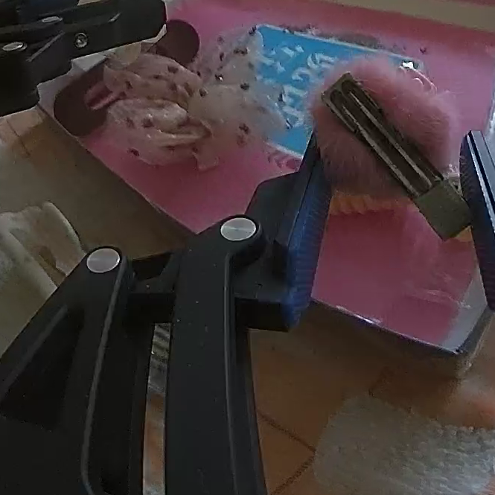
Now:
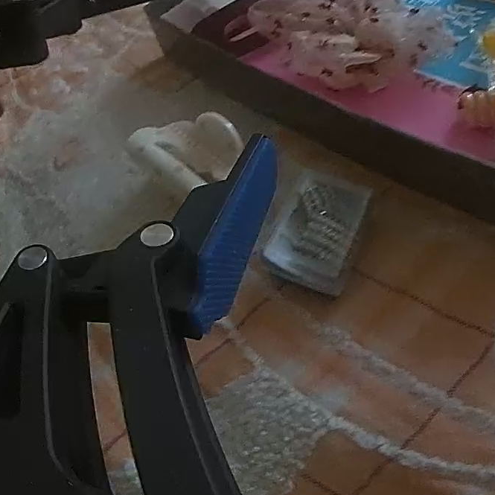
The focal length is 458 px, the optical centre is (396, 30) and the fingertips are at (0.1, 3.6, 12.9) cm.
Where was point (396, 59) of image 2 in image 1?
[218, 138]
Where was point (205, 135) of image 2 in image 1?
[49, 223]
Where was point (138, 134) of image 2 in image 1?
out of view
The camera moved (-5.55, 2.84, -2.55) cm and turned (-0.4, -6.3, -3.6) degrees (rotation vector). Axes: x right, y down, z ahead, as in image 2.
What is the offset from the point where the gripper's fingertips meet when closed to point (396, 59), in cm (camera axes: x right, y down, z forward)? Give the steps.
Match in image 1: (218, 138)
Lens distortion: large, but it mostly cancels out here
Without the rotation = (218, 138) rotated by (0.4, 6.3, 3.6) degrees = (268, 121)
Disparity in x = 268 - 396 = -128 px
Pixels from centre = 268 - 396 = -128 px
Depth = (focal length × move right - pixels from centre × move ahead) / disparity = (458 × (-5.55) - (-128) × (-2.55)) / (-128) = (-2541.9 - 326.4) / (-128) = -2868.3 / (-128) = 22.4 cm
Right of the camera = (x - centre x) × depth / focal length = (396 - 396) × 22.4 / 458 = 0.0 cm
Down from the camera = (y - centre y) × depth / focal length = (59 - 30) × 22.4 / 458 = 1.4 cm
From the fingertips = (right, down, depth) - fingertips = (0.0, 1.4, 22.4) - (0.1, 3.6, 12.9) = (-0.1, -2.2, 9.5) cm
Is that point where the fingertips would close? no
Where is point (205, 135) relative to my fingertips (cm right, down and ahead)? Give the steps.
Match in image 1: (49, 223)
Lens distortion: too large to triangulate
Estimated depth ≈ 18.4 cm
Right of the camera ≈ -8.4 cm
Down from the camera ≈ 4.6 cm
From the fingertips = (right, down, depth) - fingertips = (-8.4, 4.6, 18.4) - (0.1, 3.6, 12.9) = (-8.5, 1.0, 5.5) cm
Is that point where the fingertips would close? no
